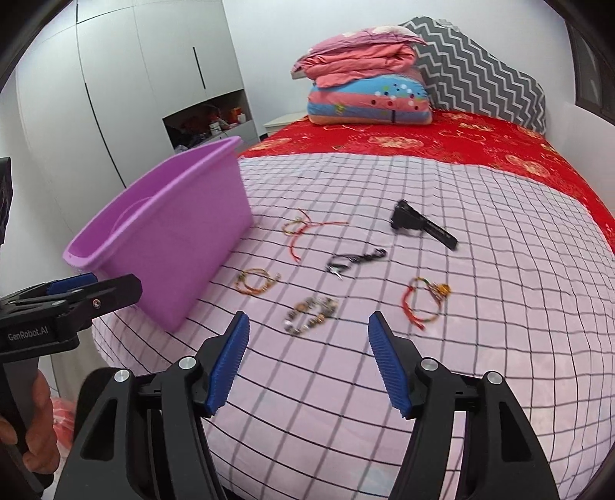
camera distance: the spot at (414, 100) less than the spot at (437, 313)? nope
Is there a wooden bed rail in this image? nope
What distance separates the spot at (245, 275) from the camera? I'd estimate 0.387m.
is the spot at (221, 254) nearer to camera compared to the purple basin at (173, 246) nope
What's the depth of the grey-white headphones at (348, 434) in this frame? This photo doesn't show any grey-white headphones.
